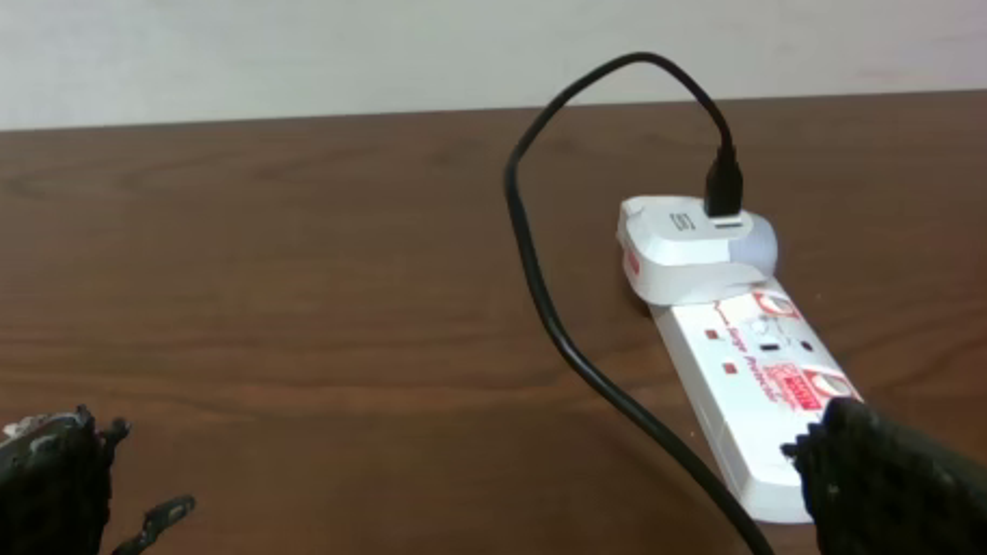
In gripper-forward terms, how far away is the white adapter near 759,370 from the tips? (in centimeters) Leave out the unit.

17.4

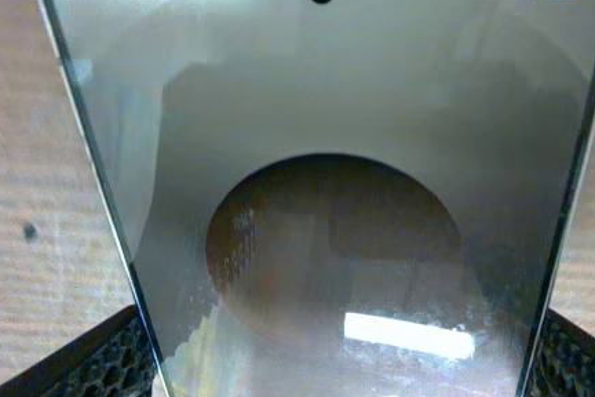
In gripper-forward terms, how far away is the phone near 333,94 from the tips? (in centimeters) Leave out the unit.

1.0

